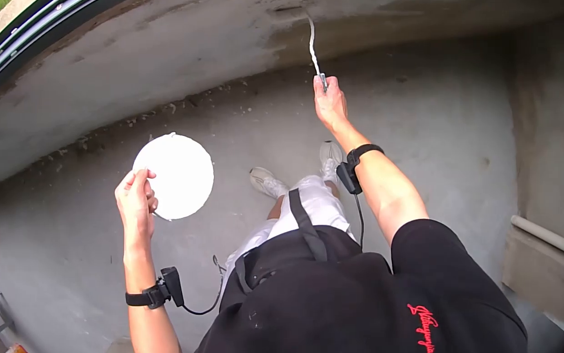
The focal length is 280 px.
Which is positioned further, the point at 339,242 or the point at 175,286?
the point at 339,242

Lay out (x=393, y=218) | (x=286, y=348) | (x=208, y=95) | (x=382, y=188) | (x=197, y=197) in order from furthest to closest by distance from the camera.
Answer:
(x=208, y=95)
(x=197, y=197)
(x=382, y=188)
(x=393, y=218)
(x=286, y=348)

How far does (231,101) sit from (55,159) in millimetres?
1240

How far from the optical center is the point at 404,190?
0.41m

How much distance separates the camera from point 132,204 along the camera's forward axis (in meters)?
0.41

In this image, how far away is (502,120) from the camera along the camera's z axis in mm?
1419

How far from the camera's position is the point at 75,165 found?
138.9 cm

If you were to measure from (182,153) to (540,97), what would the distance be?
1867 millimetres

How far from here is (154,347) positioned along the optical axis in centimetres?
35.0

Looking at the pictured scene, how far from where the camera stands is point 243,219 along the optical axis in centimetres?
143.6

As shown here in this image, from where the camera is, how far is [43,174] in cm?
133.3

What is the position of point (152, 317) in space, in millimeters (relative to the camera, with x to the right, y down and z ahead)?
(-208, 228, 373)

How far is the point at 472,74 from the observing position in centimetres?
130.7

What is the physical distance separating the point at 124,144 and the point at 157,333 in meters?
1.36

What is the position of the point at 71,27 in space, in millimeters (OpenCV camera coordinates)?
(-358, -248, 319)

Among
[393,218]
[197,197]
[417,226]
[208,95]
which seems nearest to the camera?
[417,226]

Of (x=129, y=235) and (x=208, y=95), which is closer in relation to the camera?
(x=129, y=235)

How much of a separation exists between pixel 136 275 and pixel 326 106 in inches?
19.83

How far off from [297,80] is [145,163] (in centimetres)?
96.6

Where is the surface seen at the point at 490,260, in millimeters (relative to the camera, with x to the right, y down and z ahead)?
(1637, 676, 1679)

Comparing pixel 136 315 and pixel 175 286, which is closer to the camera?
pixel 136 315

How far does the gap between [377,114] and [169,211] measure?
3.926ft

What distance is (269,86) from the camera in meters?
1.33
